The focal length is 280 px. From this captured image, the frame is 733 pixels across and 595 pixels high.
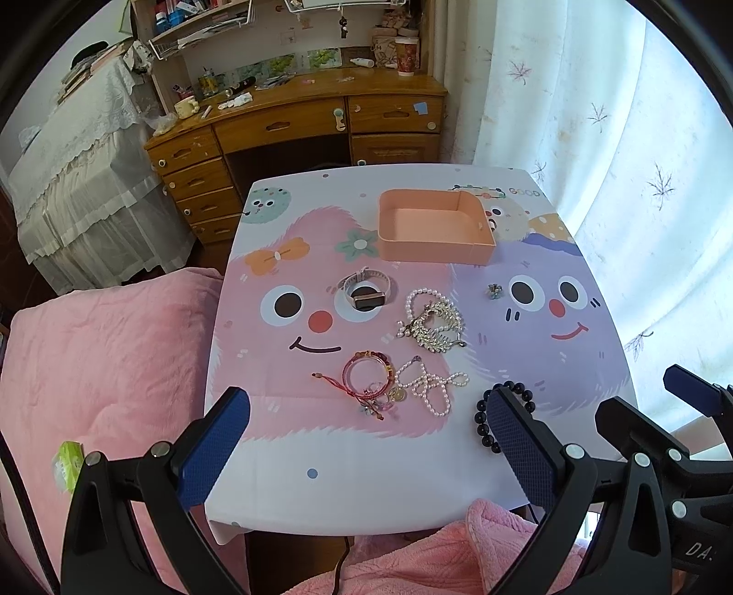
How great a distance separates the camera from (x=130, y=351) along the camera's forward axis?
512mm

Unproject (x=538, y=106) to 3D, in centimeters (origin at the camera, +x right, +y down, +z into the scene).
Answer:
(40.5, -47.9, 43.5)

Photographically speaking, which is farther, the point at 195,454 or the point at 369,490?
the point at 369,490

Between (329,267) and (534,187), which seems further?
(534,187)

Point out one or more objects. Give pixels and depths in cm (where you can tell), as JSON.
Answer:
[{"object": "cartoon-print table", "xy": [320, 494], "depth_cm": 27.7}, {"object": "pink blanket", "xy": [92, 366]}, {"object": "watch", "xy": [364, 289], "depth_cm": 41.0}, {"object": "small brooch", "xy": [493, 291], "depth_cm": 38.8}, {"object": "empty orange box", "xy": [434, 229], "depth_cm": 46.0}, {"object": "wooden desk", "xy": [298, 118], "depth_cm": 79.7}]

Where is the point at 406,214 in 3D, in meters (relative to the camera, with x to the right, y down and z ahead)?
(0.073, -0.171, 0.481)

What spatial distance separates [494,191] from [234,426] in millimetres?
611

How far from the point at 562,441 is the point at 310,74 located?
1.451 meters

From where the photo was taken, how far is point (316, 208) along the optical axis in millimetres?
505

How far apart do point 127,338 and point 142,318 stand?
0.230 ft

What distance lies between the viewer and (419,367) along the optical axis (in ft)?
1.145

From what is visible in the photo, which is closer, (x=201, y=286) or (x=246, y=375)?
(x=246, y=375)

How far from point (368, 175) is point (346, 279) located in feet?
0.928

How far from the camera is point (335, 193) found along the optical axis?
20.72 inches

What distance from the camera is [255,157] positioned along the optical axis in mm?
1085

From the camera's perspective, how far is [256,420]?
1.062 feet

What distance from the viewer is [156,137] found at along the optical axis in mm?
741

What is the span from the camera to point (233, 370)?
0.358 metres
